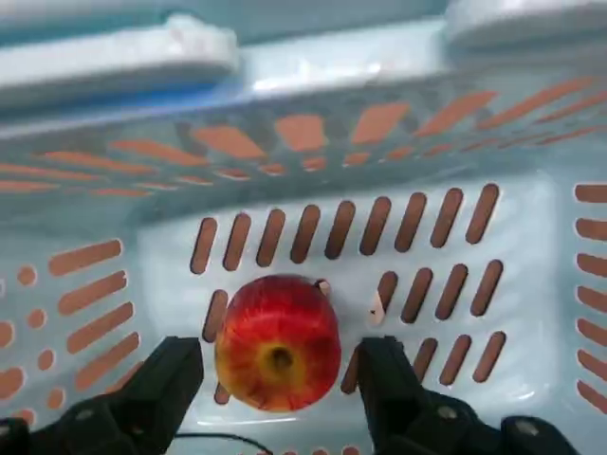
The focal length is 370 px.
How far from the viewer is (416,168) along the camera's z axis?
21.9cm

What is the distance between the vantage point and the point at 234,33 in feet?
0.181

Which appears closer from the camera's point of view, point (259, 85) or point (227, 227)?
point (259, 85)

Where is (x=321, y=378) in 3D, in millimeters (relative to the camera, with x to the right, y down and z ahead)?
(7, 74, 183)

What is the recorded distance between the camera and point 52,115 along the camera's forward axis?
0.064 meters

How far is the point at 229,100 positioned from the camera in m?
0.065

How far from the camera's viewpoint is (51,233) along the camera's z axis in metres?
0.166

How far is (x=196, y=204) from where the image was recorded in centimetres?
23.1

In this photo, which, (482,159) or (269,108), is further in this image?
(482,159)

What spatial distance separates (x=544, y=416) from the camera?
228 mm

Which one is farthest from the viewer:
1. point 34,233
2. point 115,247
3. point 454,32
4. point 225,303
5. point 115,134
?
point 225,303

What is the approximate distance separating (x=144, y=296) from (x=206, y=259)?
0.150 ft

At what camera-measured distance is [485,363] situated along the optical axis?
236 mm

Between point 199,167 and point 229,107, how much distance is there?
0.074 m

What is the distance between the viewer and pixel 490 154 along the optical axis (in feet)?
0.702

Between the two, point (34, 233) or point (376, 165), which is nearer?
point (34, 233)

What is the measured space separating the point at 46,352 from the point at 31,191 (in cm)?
7.4

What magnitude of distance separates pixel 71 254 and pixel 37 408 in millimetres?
68

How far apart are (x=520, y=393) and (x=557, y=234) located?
0.108 m

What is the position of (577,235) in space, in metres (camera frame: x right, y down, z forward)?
(0.150, 0.002, 0.201)

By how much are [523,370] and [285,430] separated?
161 millimetres

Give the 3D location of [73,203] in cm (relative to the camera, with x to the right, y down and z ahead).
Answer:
(-11.1, -1.3, 17.4)

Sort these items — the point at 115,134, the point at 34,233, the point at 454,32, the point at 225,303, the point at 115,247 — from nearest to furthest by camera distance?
the point at 454,32, the point at 115,134, the point at 34,233, the point at 115,247, the point at 225,303
